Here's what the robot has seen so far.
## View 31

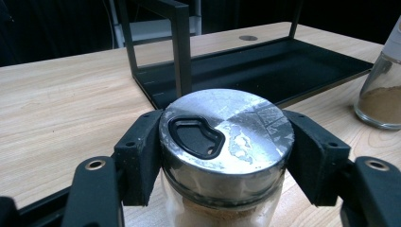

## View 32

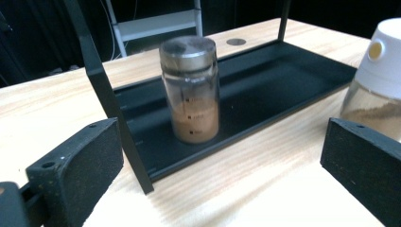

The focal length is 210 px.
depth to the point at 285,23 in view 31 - 68.4cm
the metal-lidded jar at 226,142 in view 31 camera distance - 6.8cm
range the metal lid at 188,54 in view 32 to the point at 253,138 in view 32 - 14.0cm
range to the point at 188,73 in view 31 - 16.3cm
